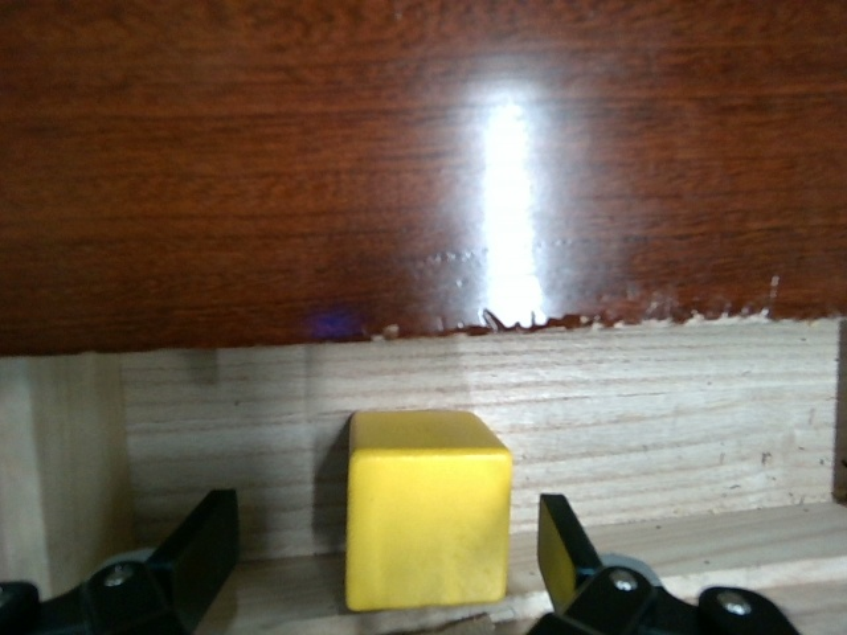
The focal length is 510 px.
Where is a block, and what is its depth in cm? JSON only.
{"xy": [430, 470], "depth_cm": 14.9}
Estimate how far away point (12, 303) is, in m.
0.100
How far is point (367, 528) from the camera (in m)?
0.148
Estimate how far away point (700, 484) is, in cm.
21.9
